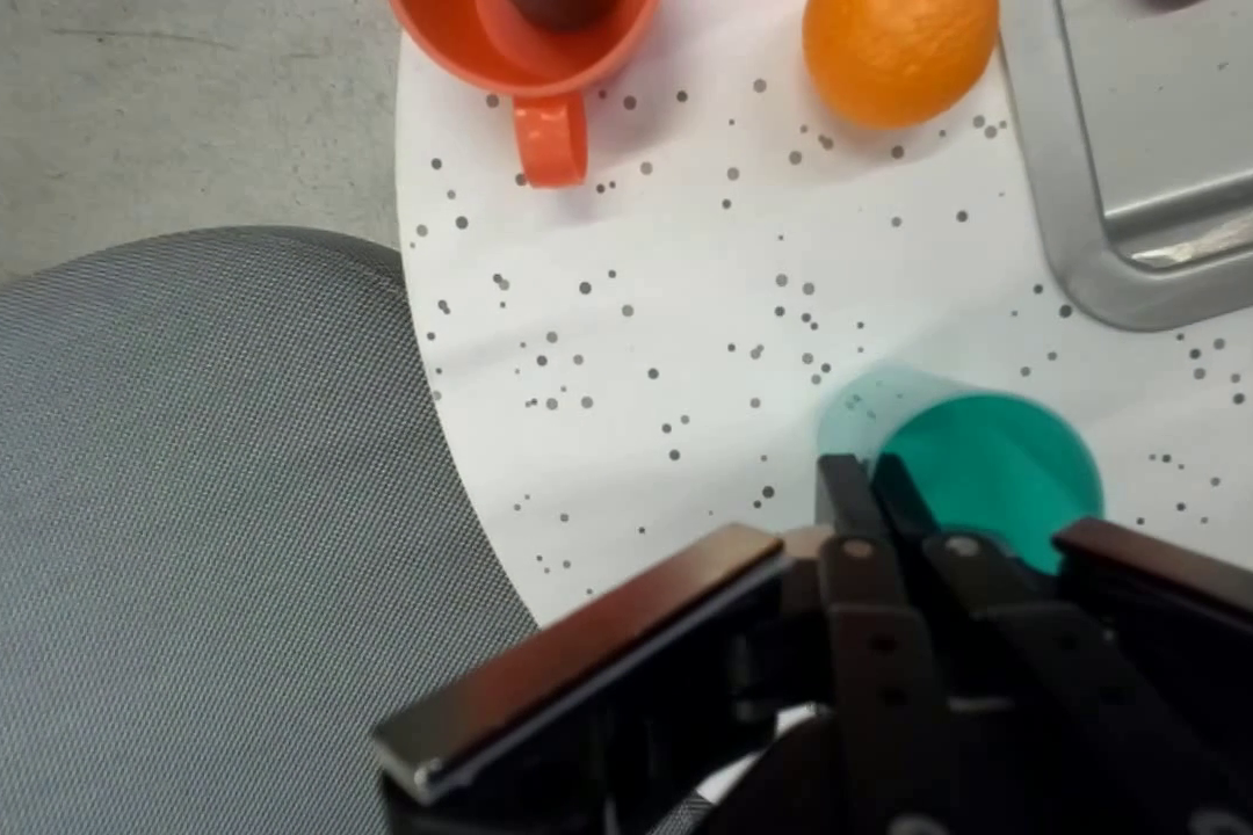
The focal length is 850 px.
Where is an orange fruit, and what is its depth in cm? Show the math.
Location: (895, 50)
Opposite edges: (806, 64), (986, 64)
Apparent span = 986 - 806 = 180 px
True span ≈ 3.8 cm
Distance from the camera = focal length × true span / apparent span = 850 × 3.8 / 180 = 17.9 cm
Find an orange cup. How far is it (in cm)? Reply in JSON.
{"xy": [523, 53], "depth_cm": 20.3}
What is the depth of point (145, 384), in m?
0.33
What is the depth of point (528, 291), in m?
0.23
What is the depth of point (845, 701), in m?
0.09
